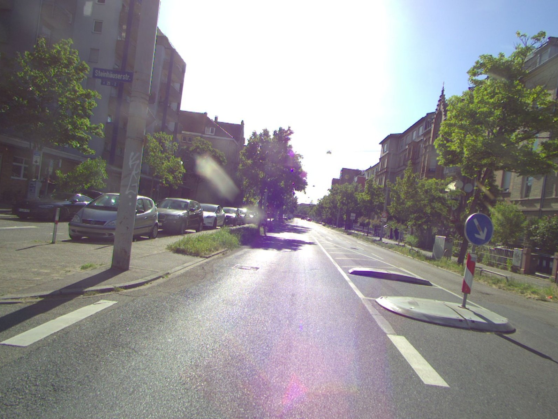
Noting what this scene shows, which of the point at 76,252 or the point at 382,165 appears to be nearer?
the point at 76,252

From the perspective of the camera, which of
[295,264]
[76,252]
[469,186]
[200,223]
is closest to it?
[76,252]

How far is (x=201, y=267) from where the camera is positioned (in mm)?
8531

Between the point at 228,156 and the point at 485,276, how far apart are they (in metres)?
53.5

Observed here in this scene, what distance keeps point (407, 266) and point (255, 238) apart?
8.71m

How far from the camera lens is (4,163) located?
24.5 m

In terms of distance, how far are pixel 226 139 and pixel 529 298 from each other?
5701 cm

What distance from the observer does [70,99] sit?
69.8 feet

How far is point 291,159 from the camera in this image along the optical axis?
2726 centimetres

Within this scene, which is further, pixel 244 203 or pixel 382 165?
pixel 382 165

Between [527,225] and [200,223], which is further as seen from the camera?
[527,225]

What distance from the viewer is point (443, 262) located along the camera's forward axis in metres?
17.8

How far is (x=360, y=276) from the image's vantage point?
32.4 feet

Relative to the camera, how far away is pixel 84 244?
974 cm

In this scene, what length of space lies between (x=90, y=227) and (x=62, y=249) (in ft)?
7.13

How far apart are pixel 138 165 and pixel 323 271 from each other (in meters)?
5.71

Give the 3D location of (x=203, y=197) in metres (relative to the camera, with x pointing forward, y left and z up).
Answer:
(63.04, 13.62, 2.04)

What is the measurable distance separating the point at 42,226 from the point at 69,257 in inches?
320

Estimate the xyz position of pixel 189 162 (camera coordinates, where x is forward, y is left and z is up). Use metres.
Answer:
(52.72, 13.48, 6.76)

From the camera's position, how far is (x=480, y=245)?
20.9 ft

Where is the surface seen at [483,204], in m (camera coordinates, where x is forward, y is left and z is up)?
(28.85, -17.56, 0.40)

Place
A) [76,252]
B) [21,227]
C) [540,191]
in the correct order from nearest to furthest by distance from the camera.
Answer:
[76,252] → [21,227] → [540,191]

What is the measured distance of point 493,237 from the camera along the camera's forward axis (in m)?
6.44
